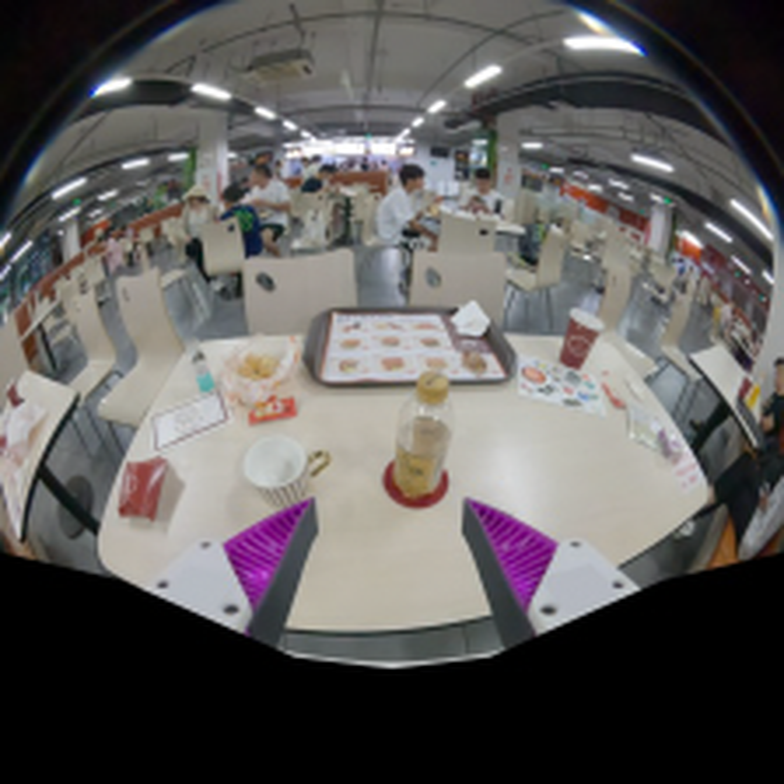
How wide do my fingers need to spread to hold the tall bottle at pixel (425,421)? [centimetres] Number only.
5.0
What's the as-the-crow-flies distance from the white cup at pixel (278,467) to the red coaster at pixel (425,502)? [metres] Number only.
0.202
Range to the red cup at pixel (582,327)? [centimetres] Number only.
56.3
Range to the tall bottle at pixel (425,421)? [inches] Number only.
11.4
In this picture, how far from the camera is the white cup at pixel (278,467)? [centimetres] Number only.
38.7
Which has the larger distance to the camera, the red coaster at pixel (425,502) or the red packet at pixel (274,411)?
red packet
